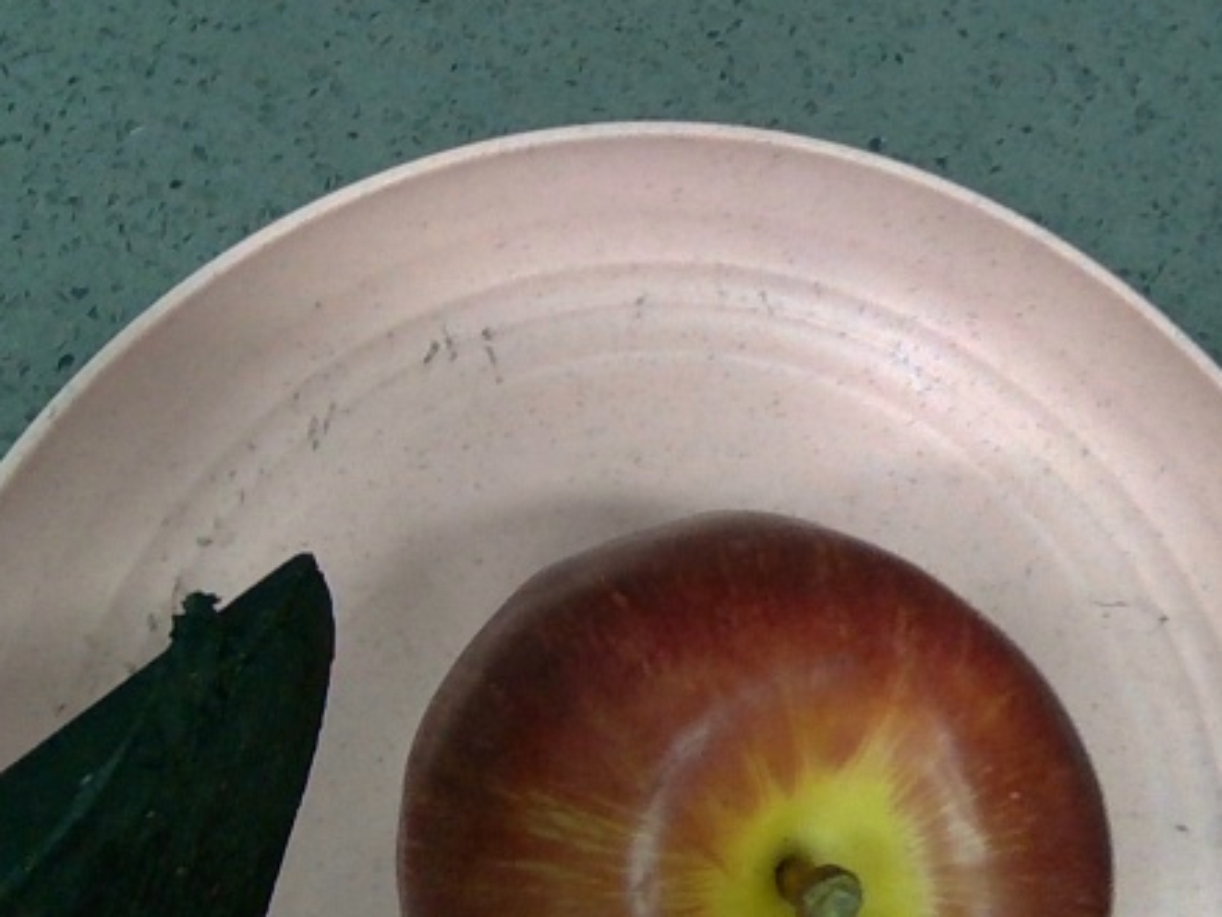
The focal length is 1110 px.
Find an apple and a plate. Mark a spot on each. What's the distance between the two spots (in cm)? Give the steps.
Apple: pixel (746, 793), depth ≈ 10.1 cm
Plate: pixel (519, 350), depth ≈ 18.8 cm
Offset across the image ≈ 5.6 cm
Depth offset = 18.8 − 10.1 = 8.7 cm
Total distance = √(offset across the image² + depth offset²) = √(5.6² + 8.7²) = 10.3 cm
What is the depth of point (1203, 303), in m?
0.227
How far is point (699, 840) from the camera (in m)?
0.099
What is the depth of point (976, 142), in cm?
23.1
